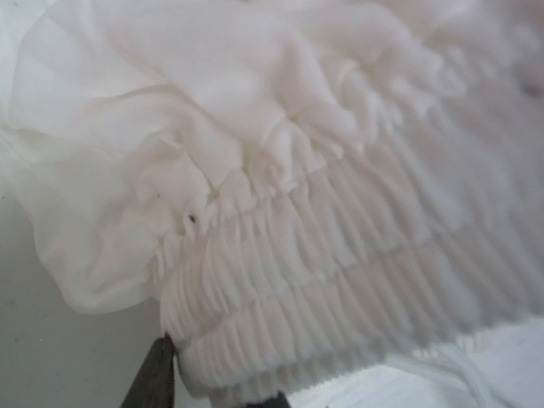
* **z offset pixel (57, 247) from pixel (237, 405):** 0.06 metres
* **pixel (56, 172) camera range:** 0.14 metres
* **measured depth of pixel (65, 75):** 0.14 metres
* **viewer distance to pixel (484, 349):** 0.16 metres
